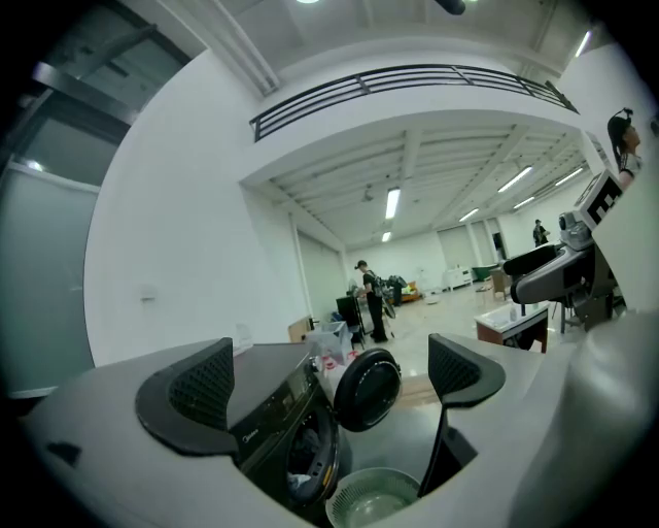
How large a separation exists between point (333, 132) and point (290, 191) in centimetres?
132.0

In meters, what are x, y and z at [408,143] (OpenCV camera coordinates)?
(0.912, -1.442, 1.510)

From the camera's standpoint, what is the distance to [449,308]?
3508 millimetres

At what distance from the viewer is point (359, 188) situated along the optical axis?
2544mm

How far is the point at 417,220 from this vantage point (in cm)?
458.8

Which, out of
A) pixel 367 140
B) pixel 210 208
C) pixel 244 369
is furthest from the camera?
pixel 367 140

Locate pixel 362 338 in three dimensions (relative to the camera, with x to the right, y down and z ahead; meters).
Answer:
(0.628, 1.586, 3.036)

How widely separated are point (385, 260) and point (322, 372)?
18.946ft

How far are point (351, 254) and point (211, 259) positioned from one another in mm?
5582

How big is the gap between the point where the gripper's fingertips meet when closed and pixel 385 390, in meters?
0.926

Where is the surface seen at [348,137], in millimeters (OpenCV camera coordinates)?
(147, -1174, 1229)

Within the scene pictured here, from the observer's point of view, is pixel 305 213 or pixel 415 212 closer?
pixel 305 213

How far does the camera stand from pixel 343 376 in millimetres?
636

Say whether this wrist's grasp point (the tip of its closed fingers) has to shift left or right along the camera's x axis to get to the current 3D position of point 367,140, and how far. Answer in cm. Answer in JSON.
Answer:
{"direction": "right", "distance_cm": 32.8}

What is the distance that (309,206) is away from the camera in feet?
9.455

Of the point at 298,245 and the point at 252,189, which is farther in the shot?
the point at 298,245

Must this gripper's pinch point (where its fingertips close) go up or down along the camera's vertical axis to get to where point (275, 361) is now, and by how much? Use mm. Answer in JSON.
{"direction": "down", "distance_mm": 328}

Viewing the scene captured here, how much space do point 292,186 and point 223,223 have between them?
1324 mm

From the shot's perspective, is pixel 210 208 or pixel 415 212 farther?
pixel 415 212

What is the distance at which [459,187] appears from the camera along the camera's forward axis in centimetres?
278.3

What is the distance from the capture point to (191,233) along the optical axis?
883 mm

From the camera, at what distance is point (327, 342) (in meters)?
1.769

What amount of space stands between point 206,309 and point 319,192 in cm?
229.8

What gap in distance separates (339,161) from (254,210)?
4.103ft

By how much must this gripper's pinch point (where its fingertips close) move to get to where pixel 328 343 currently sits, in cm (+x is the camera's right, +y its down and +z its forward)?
(-5.5, 93.0, 165.4)

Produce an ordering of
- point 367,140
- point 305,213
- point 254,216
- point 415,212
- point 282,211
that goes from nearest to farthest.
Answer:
point 367,140 < point 254,216 < point 282,211 < point 305,213 < point 415,212

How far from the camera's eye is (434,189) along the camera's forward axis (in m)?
2.837
